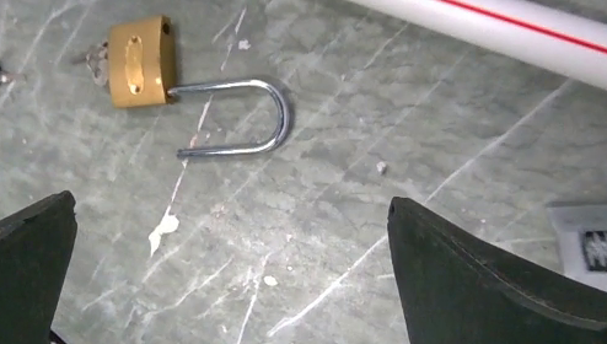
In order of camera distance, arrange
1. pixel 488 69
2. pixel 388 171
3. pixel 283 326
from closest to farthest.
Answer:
pixel 488 69 → pixel 388 171 → pixel 283 326

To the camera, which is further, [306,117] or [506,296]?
[306,117]

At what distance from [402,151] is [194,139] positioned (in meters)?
0.13

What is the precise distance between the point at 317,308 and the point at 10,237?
22.3 cm

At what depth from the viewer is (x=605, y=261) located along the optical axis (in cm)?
24.2

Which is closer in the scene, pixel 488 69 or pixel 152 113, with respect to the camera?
pixel 488 69

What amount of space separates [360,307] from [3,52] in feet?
1.13

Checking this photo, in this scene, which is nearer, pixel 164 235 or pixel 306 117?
pixel 306 117

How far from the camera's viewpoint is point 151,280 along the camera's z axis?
0.35m

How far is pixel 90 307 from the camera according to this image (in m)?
0.38

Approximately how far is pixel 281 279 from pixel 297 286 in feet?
0.04

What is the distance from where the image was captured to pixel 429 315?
0.12 m

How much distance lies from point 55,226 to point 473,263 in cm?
9.8

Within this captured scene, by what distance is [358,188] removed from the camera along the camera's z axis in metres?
0.30

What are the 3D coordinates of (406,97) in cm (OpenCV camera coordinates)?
(5.3, -3.9, 28.3)

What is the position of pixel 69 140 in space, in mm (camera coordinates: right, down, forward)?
(-175, -23, 382)

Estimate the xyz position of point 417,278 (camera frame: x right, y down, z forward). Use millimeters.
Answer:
(25, 24, 126)

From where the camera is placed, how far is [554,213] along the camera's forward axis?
0.24 metres

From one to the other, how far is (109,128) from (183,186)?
75 mm

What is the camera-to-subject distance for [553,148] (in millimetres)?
258

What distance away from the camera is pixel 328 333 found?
30.6 centimetres

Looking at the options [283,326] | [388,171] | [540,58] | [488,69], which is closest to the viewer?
[540,58]

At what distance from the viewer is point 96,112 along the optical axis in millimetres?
369
